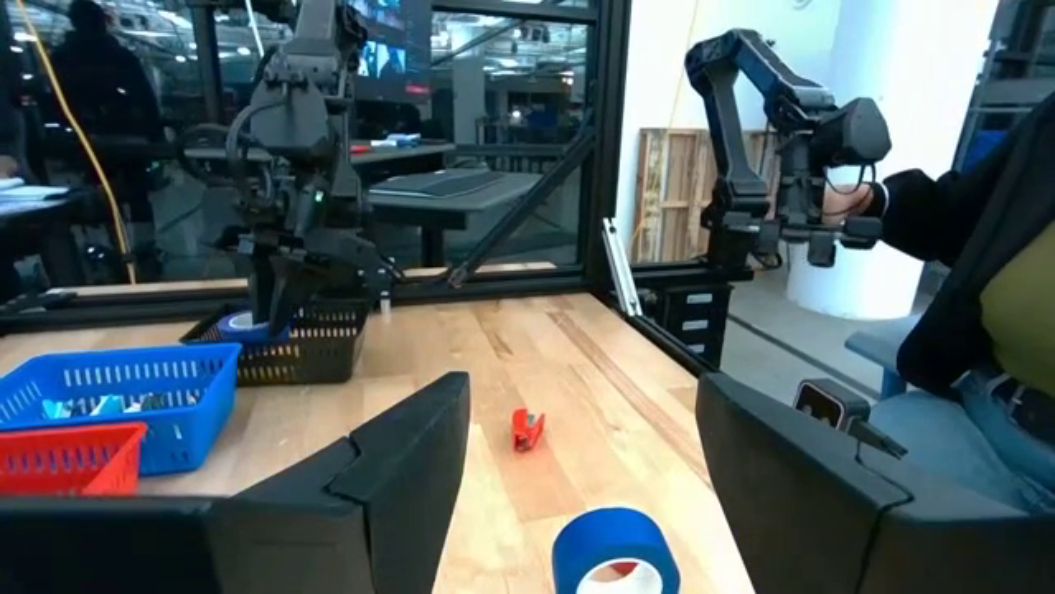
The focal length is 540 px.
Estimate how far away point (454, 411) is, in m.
0.091
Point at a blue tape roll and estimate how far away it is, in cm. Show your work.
Location: (614, 535)
Opposite edges: (553, 551), (670, 551)
Apparent span = 670 - 553 = 117 px
Actual span ~ 6.0 cm
Distance from the camera = focal length * actual span / apparent span = 540 * 6.0 / 117 = 27.7 cm
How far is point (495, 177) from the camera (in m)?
1.536
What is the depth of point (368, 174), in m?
1.293
